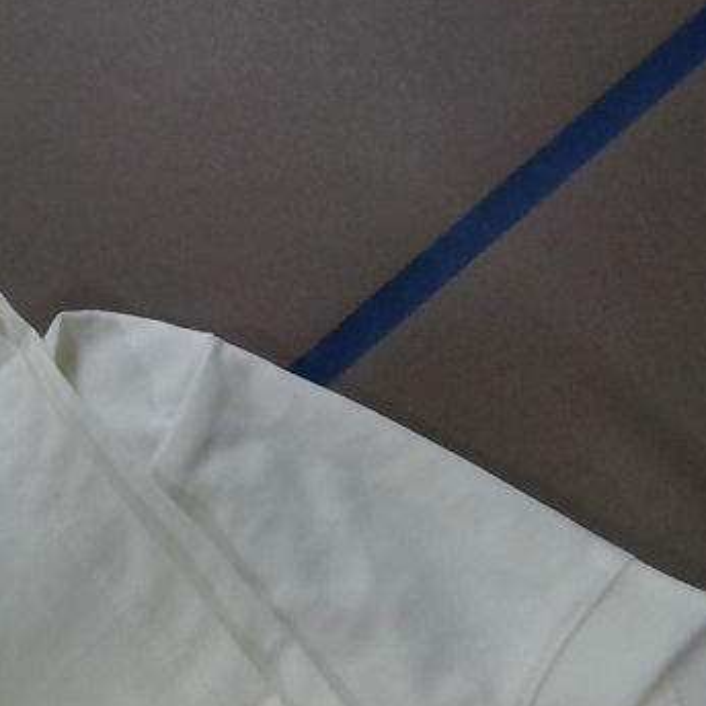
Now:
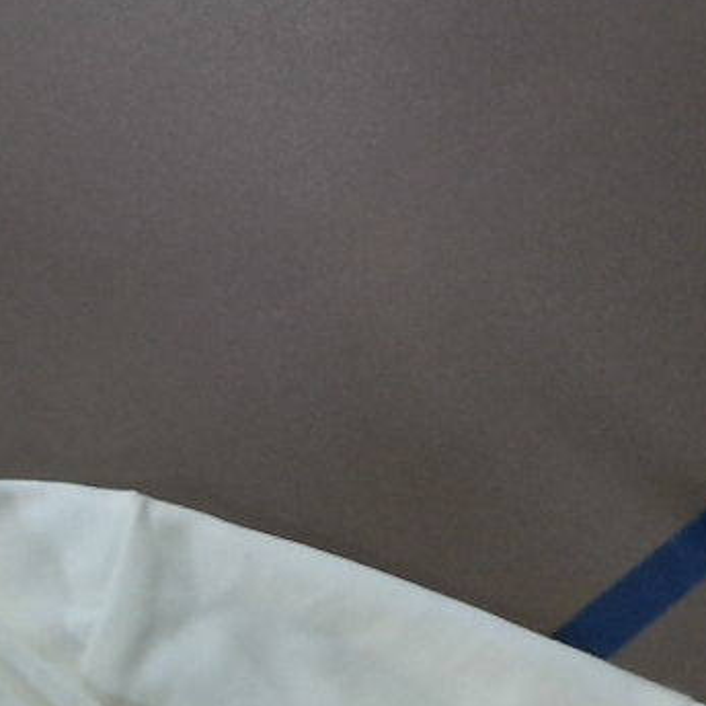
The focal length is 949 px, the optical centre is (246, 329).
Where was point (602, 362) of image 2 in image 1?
[387, 120]
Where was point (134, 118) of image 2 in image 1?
out of view
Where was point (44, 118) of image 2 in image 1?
out of view
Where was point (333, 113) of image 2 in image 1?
out of view
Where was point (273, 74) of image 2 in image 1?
out of view
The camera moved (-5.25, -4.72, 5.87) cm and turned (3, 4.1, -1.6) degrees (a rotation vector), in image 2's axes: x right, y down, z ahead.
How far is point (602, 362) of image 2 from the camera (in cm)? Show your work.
Match in image 1: (387, 120)
Lens distortion: small
Without the rotation = (387, 120) rotated by (-3, -4.1, 1.6) degrees = (322, 176)
Shift in x = 322 − 602 = -280 px
Pixels from centre = 322 − 246 = 76 px
Depth = (focal length × move right − pixels from centre × move ahead) ÷ shift = (949 × (-5.25) − 76 × 5.87) ÷ (-280) = (-4982.25 − 446.12) ÷ (-280) = -5428.37 ÷ (-280) = 19.4 cm
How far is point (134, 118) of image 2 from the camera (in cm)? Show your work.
Match in image 1: out of view, so can't triangulate
Depth by eye ≈ 21.7 cm
